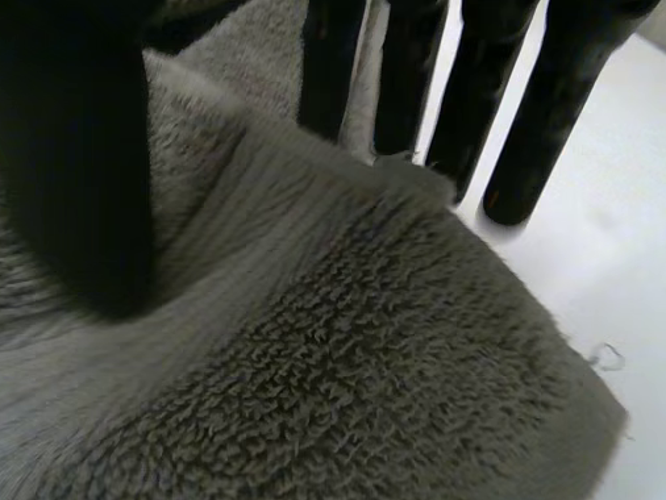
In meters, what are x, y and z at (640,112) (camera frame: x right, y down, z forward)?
(0.267, -0.119, 0.454)

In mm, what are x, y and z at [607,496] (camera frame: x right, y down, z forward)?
(146, 132, 272)

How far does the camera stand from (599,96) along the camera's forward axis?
0.46 meters

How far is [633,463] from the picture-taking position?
28.3 cm

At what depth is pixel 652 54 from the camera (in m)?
0.52

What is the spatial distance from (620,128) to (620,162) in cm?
4.4

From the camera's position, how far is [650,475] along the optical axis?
28.1cm

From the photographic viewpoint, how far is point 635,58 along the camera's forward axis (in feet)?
1.67

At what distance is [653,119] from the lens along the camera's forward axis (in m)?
0.45

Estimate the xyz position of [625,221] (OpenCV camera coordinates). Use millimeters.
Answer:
(211, -20, 374)

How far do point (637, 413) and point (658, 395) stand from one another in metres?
0.02

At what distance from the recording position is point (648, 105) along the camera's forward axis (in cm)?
46.2

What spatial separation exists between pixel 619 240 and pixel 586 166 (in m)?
0.07

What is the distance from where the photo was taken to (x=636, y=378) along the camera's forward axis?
309 millimetres

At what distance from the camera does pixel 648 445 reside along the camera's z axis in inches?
11.41
